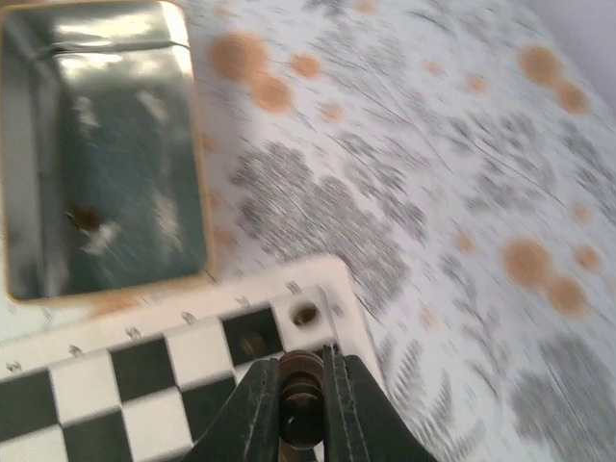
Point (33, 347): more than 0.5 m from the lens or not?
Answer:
no
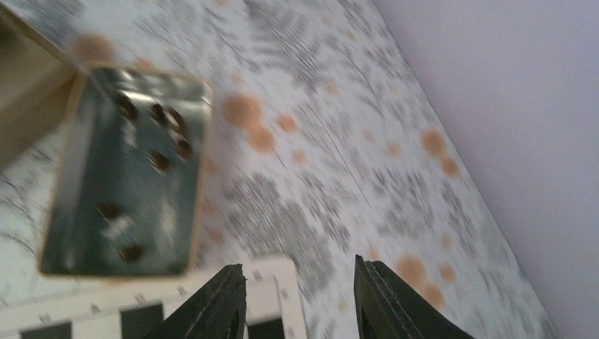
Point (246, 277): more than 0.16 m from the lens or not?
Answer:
yes
